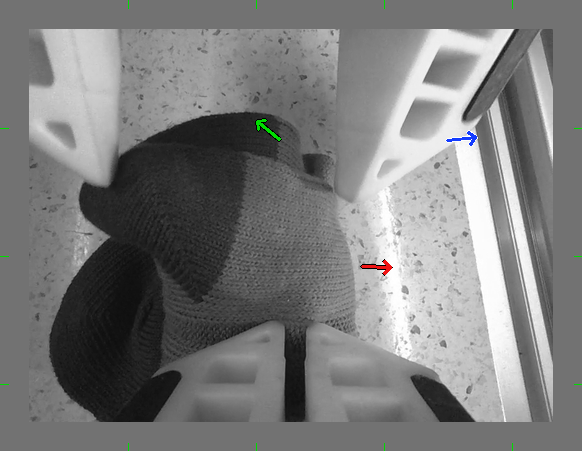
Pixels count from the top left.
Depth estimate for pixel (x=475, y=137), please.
Somewhere near 16.8 cm.

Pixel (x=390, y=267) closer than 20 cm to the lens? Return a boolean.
true

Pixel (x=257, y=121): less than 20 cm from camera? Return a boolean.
true

